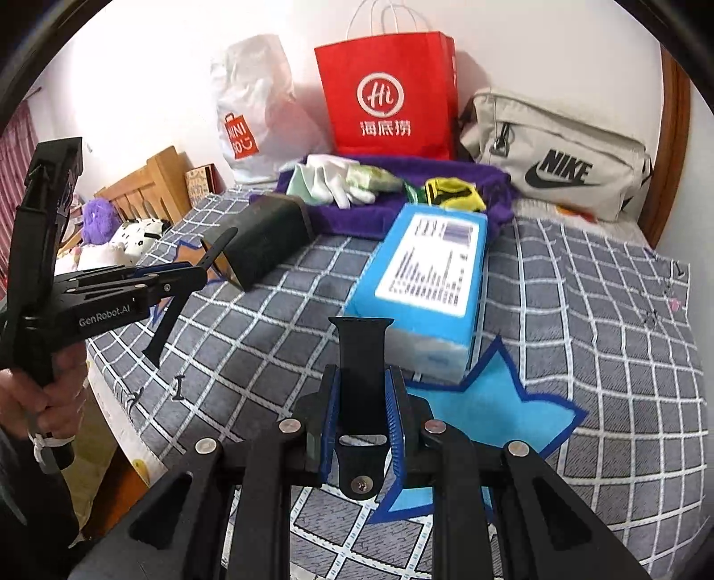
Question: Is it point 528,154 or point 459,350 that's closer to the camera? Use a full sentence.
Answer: Between point 528,154 and point 459,350, the lens is nearest to point 459,350.

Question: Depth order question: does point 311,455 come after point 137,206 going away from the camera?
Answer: No.

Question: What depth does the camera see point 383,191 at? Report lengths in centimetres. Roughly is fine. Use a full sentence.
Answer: The z-distance from the camera to point 383,191 is 39 cm.

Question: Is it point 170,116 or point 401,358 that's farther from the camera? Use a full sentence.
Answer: Of point 170,116 and point 401,358, the one sitting further away is point 170,116.

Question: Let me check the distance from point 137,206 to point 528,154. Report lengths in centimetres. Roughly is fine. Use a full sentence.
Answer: The direct distance between point 137,206 and point 528,154 works out to 165 cm.

